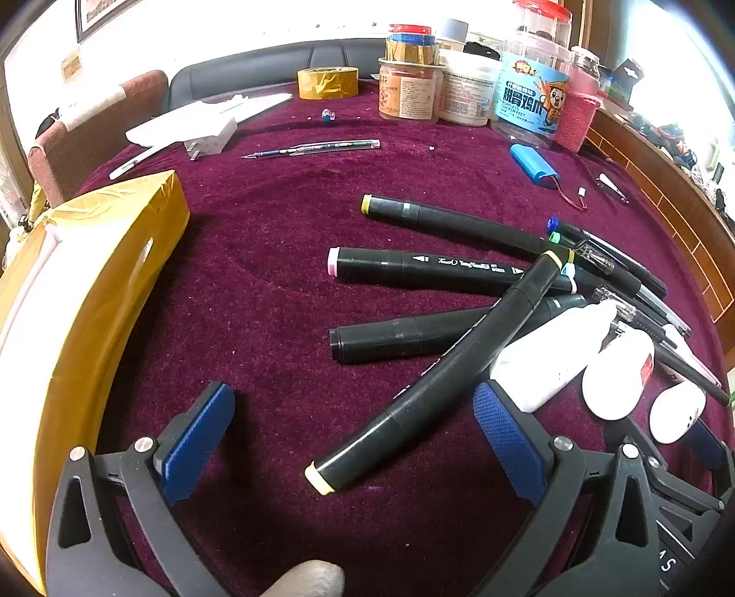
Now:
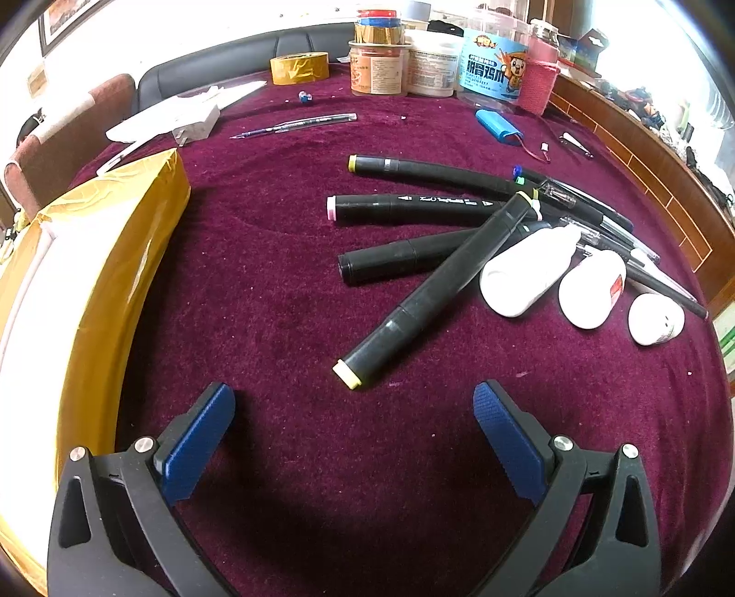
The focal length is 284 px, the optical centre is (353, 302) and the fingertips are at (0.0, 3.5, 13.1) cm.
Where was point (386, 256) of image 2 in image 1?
[385, 336]
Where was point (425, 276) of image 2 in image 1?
[430, 361]
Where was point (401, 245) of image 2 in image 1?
[405, 324]
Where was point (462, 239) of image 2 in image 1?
[476, 320]
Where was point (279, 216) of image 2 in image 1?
[276, 263]
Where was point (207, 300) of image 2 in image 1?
[186, 356]
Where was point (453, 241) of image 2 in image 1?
[467, 321]
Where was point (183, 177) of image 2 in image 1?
[180, 202]
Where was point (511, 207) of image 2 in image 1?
[538, 275]
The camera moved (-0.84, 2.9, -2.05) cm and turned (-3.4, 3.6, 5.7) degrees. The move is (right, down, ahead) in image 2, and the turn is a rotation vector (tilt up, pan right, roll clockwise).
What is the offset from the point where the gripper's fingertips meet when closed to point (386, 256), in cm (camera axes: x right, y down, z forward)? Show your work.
In image 1: (385, 336)
Lens distortion: small
With the camera's turn undone = (385, 336) rotated by (3.4, -3.6, -5.7) degrees = (369, 316)
Disparity in y = 316 − 256 = 60 px
Pixels from centre = 316 − 302 = 14 px
Depth = (focal length × move down − pixels from centre × move ahead) / disparity = (284 × 2.9 − 14 × (-2.05)) / 60 = (823.6 − (-28.7)) / 60 = 852.3 / 60 = 14.2 cm
Right of the camera = (x − centre x) × depth / focal length = (386 − 353) × 14.2 / 284 = 1.6 cm
Down from the camera = (y − centre y) × depth / focal length = (256 − 302) × 14.2 / 284 = -2.3 cm
From the fingertips = (right, down, depth) − fingertips = (1.6, -2.3, 14.2) − (0.0, 3.5, 13.1) = (1.6, -5.8, 1.1) cm
Between the fingers? no
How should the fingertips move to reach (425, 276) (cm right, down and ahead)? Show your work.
In image 1: (430, 361)
Lens distortion: small
With the camera's turn undone = (430, 361) rotated by (3.4, -3.6, -5.7) degrees = (415, 336)
Disparity in y = 336 − 276 = 60 px
Pixels from centre = 336 − 302 = 34 px
Depth = (focal length × move down − pixels from centre × move ahead) / disparity = (284 × 2.9 − 34 × (-2.05)) / 60 = (823.6 − (-69.7)) / 60 = 893.3 / 60 = 14.9 cm
Right of the camera = (x − centre x) × depth / focal length = (425 − 353) × 14.9 / 284 = 3.8 cm
Down from the camera = (y − centre y) × depth / focal length = (276 − 302) × 14.9 / 284 = -1.4 cm
From the fingertips = (right, down, depth) − fingertips = (3.8, -1.4, 14.9) − (0.0, 3.5, 13.1) = (3.8, -4.9, 1.8) cm
Between the fingers? no
